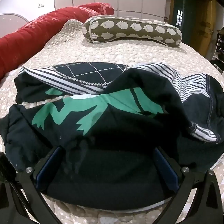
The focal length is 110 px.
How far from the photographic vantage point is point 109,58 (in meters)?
0.225

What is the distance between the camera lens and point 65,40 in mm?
378

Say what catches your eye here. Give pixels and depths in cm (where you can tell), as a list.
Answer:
- red duvet [4, 51]
- quilted bedspread [108, 51]: 25.4 cm

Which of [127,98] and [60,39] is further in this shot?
[60,39]

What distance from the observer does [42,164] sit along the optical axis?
62 millimetres

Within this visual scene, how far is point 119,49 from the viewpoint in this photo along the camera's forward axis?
262mm

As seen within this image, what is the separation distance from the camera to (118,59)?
0.220 m

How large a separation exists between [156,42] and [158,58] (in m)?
0.188

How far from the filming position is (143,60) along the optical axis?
21.9cm

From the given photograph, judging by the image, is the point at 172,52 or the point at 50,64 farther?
the point at 172,52

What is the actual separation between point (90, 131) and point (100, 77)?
0.230 feet

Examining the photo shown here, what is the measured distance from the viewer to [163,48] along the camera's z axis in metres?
0.300

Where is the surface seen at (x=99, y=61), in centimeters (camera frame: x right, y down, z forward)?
(-2.6, -11.4, 21.7)

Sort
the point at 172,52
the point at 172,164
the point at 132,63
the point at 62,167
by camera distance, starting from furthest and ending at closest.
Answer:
the point at 172,52, the point at 132,63, the point at 62,167, the point at 172,164

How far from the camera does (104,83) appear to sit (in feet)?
0.424

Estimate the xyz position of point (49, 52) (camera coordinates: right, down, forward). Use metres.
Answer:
(-0.233, -0.227, 0.302)

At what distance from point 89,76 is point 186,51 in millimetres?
478

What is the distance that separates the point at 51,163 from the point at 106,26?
0.389 m
